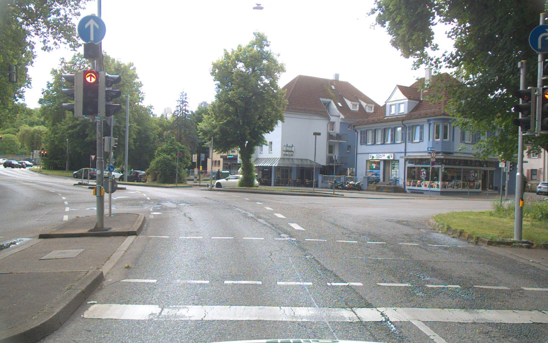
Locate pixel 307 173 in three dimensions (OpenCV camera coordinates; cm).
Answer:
(424, 67, 6634)

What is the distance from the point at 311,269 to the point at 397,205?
63.9 feet

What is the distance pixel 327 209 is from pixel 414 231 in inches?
273

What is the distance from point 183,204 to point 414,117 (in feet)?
107

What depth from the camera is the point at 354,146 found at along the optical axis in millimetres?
61998

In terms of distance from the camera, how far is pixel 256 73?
36.0 m

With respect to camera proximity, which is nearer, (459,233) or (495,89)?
(459,233)

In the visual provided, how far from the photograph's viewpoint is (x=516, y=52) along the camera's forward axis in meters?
13.1

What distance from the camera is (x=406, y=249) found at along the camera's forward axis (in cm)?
938

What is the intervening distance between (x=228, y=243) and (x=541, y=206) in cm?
1511

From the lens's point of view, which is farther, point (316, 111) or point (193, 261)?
point (316, 111)

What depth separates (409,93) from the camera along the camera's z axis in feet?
162

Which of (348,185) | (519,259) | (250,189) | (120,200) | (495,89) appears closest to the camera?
(519,259)

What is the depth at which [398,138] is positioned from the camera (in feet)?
162

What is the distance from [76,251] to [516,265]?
25.7 feet

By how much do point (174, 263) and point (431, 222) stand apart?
35.6 feet

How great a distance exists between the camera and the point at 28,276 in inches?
228

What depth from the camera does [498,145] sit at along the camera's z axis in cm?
1446

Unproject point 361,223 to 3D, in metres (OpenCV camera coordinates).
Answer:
(2.61, 1.64, 14.57)

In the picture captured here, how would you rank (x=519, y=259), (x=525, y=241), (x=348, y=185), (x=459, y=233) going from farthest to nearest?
1. (x=348, y=185)
2. (x=459, y=233)
3. (x=525, y=241)
4. (x=519, y=259)

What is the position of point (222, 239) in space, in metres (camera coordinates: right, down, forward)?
(-1.21, 1.44, 9.93)

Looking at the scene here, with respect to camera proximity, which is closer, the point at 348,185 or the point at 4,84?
the point at 4,84

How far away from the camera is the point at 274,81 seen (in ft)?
114
